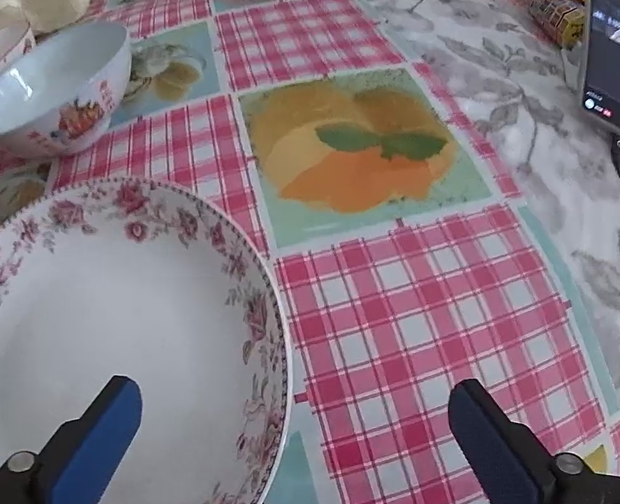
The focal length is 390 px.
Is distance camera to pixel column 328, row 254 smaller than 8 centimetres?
no
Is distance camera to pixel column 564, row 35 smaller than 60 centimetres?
yes
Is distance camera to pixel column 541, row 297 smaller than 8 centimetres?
no
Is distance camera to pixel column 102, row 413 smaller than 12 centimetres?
yes
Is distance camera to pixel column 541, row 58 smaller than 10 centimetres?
no
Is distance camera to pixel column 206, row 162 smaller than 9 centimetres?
no
